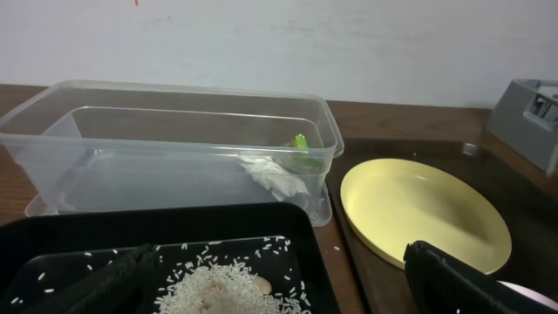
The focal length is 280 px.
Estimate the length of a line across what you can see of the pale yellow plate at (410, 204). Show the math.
Physical size ≈ 17.6 cm
Opposite edges: (344, 209), (503, 220)
Size in pixels = √((503 − 344)² + (220 − 209)²) = 159 px
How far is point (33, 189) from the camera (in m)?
0.319
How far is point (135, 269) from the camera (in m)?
0.079
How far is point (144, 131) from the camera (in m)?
0.368
